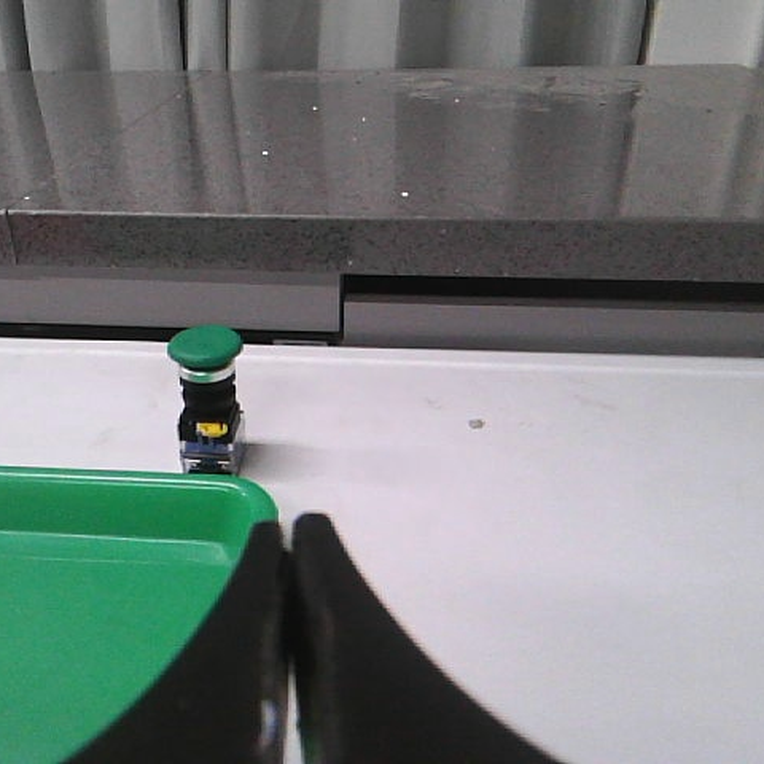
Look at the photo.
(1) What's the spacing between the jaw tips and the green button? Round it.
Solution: 28 cm.
